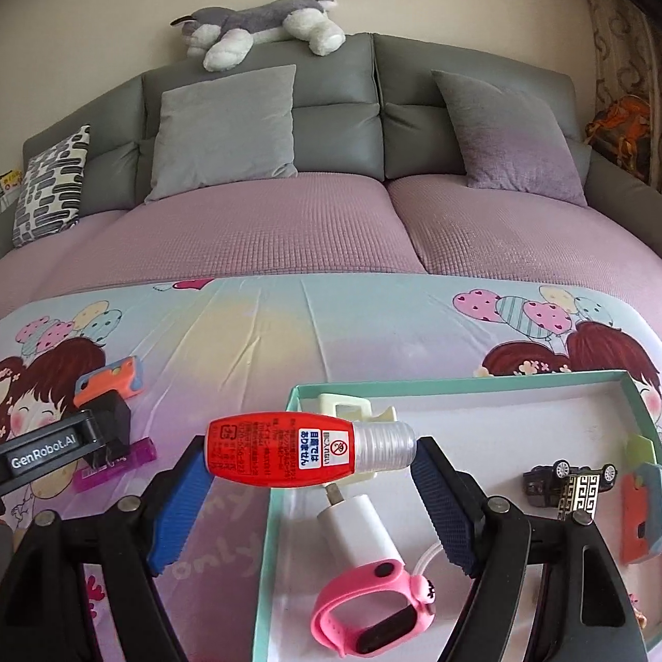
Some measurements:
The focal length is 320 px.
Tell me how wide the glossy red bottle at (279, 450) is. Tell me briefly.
The glossy red bottle at (279, 450): about 2.5cm.
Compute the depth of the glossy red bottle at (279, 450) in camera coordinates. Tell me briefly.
Maybe 10.2cm.
